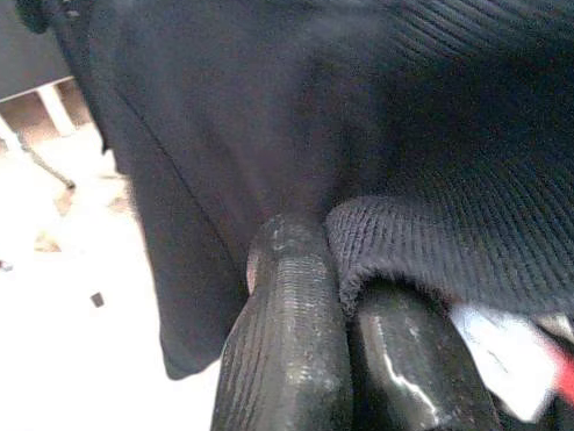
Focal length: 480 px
Question: distance from camera to the surface at (479, 277)?
Answer: The depth is 6.7 centimeters.

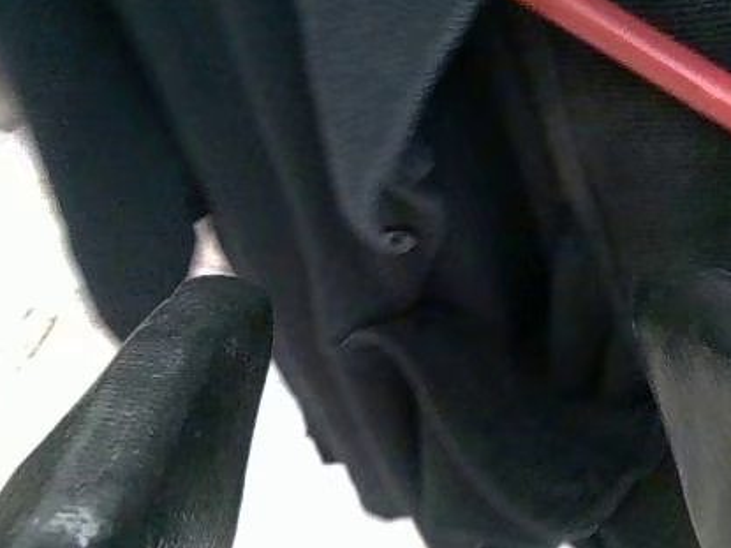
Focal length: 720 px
Question: distance from camera to the surface at (680, 356)?
Answer: The depth is 8.4 centimeters.

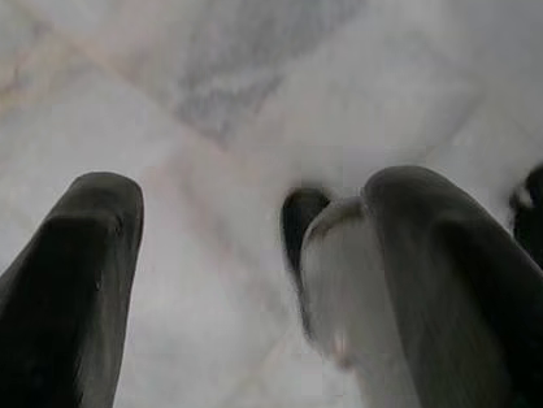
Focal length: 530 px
Question: distance from camera to the surface at (409, 73)?
Answer: The depth is 64.5 centimeters.

